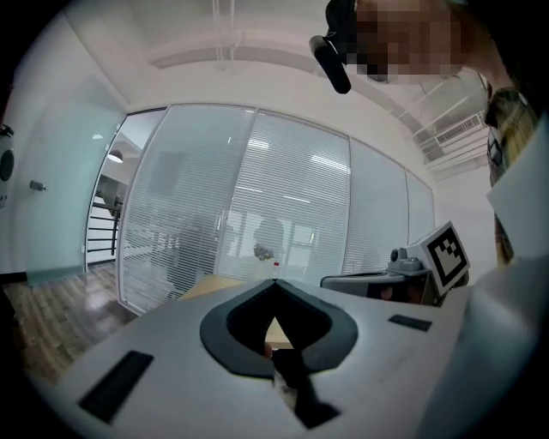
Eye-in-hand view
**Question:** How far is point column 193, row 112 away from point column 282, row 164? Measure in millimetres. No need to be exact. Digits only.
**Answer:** 1177

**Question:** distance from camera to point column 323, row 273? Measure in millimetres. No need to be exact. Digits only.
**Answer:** 1048

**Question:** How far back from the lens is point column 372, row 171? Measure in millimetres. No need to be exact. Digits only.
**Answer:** 1261

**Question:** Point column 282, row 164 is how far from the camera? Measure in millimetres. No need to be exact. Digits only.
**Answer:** 1131

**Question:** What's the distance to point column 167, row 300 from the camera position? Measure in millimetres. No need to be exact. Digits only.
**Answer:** 836

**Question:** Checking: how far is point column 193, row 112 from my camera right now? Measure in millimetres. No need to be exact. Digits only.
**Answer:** 1052

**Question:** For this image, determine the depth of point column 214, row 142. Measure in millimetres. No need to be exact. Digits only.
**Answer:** 1057

